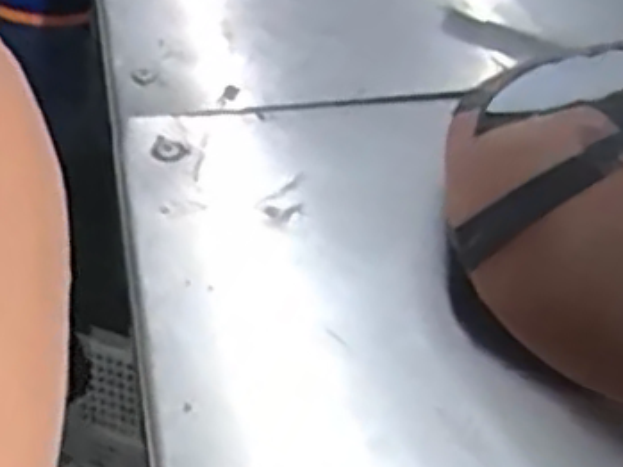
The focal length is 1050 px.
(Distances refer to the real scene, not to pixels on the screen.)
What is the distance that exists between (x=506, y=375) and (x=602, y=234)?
0.057m

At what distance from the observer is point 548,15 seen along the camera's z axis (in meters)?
0.621

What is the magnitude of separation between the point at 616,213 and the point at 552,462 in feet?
0.276

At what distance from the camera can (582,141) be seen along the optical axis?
13.79 inches

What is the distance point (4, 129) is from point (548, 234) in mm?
164

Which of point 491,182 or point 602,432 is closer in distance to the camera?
point 602,432

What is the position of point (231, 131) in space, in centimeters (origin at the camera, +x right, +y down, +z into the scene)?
(-3.2, -4.1, 43.1)

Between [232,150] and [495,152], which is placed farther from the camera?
[232,150]

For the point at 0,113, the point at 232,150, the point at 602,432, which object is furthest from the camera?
the point at 232,150

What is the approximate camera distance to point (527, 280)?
1.083 feet

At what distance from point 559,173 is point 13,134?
0.552 feet

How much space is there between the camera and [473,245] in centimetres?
34.4

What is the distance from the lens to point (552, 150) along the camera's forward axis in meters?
0.353

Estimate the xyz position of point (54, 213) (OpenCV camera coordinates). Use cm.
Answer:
(-7.0, -0.5, 29.5)

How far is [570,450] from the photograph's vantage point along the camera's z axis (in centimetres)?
32.9

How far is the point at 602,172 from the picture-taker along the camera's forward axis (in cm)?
33.1

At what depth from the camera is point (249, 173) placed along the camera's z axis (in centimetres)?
41.7

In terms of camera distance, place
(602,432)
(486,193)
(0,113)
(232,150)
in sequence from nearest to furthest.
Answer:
(0,113) < (602,432) < (486,193) < (232,150)

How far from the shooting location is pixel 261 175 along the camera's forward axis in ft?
1.373

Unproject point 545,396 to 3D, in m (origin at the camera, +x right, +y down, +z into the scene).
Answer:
(0.076, 0.053, 0.331)

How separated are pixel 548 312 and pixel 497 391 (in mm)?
36

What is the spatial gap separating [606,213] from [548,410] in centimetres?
6.7
